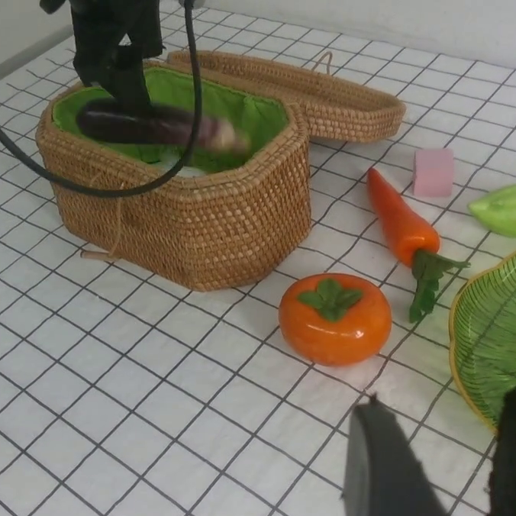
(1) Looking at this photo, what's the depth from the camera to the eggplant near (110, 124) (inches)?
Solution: 24 inches
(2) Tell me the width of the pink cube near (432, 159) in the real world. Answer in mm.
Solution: 38 millimetres
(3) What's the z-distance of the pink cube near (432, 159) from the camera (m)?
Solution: 0.70 metres
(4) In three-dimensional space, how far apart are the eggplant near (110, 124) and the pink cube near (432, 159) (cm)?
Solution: 33 centimetres
